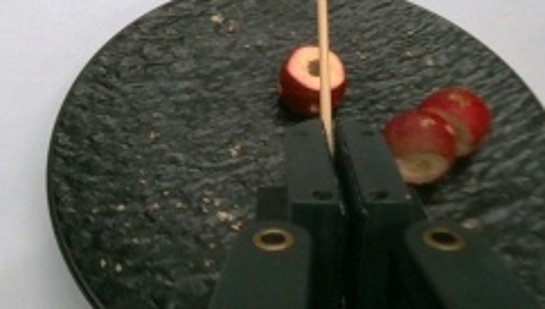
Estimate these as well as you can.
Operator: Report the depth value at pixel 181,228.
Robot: 0.180 meters
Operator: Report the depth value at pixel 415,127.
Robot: 0.189 meters
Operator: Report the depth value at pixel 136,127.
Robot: 0.201 meters
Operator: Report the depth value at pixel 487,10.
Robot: 0.300 meters
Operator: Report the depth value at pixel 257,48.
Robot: 0.242 meters
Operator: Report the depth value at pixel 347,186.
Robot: 0.087 meters
